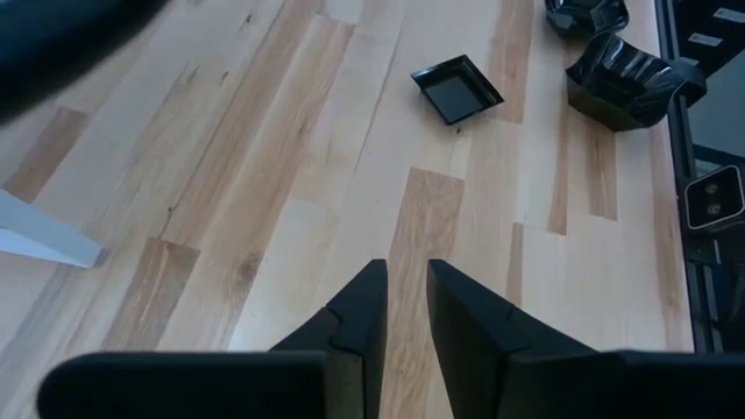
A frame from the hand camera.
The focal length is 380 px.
[request] If the robot kept only the right half of the image, would the wavy plate at (630, 79) still be visible?
[reply] Yes
[request] Sliding the wavy plate at (630, 79) straight sideways out of the frame, which way is the longer trip, left or right?
[reply] Left
